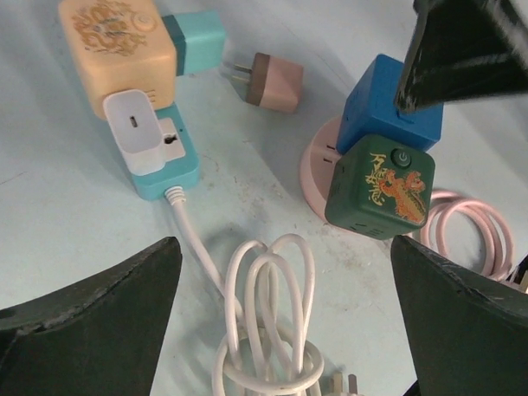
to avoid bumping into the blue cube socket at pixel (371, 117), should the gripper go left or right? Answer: Left.
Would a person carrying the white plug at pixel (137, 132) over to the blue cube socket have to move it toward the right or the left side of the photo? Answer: Right.
